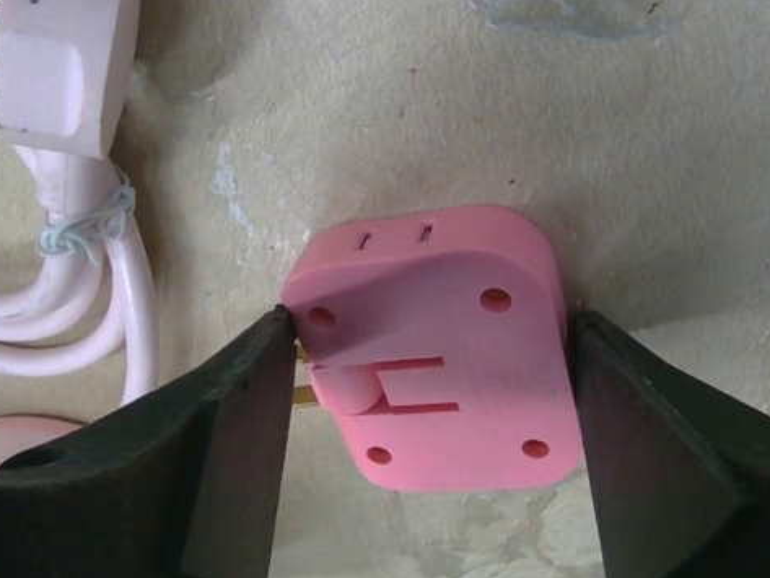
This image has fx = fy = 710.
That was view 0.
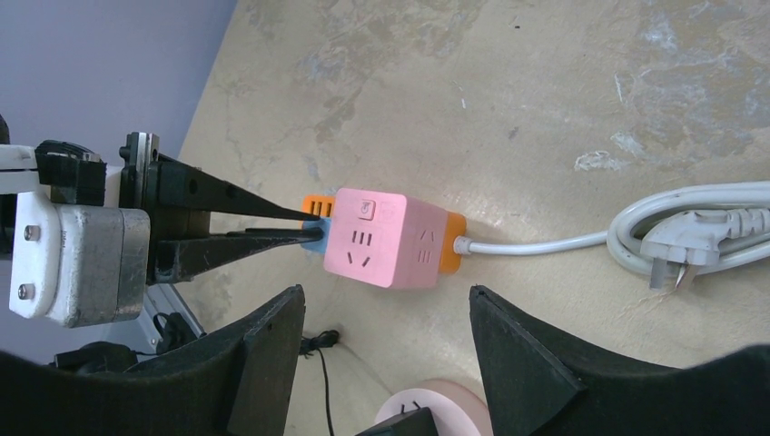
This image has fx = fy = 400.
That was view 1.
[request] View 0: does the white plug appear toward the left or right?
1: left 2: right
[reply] 1
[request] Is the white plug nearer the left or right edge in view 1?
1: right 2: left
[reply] 1
